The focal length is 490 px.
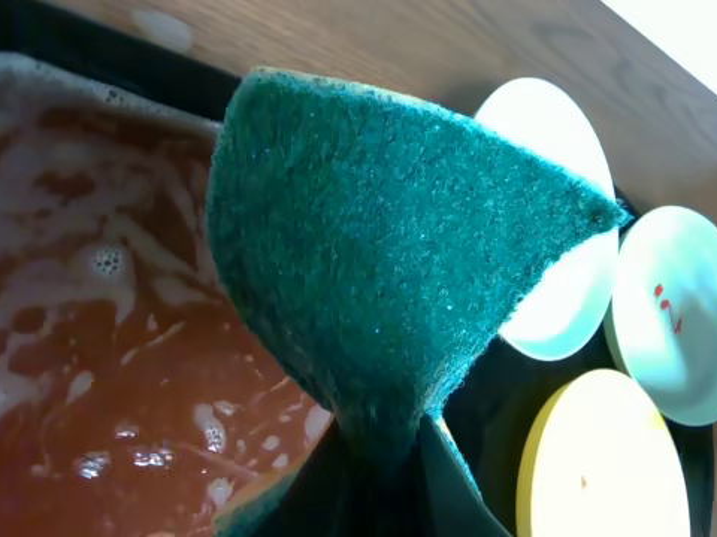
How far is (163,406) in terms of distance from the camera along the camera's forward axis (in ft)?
0.638

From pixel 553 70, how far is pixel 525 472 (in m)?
0.352

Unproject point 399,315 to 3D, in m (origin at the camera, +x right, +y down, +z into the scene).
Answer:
(0.007, 0.008, 0.079)

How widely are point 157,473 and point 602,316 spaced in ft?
0.985

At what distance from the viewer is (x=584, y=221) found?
80mm

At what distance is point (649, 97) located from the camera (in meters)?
0.552

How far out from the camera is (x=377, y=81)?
1.016 ft

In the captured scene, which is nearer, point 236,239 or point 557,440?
point 236,239

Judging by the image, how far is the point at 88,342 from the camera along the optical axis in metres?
0.186

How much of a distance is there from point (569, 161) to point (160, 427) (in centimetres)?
31.9

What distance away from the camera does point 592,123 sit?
0.459 metres

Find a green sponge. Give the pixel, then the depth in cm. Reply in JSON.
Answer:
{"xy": [378, 254], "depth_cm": 7.8}

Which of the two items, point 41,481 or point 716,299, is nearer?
point 41,481

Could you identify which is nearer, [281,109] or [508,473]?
[281,109]

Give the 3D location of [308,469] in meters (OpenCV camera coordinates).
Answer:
(-0.007, 0.029, 0.070)

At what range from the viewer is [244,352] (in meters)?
0.216

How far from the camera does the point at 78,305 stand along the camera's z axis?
0.186 meters

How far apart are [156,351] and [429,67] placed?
263 millimetres
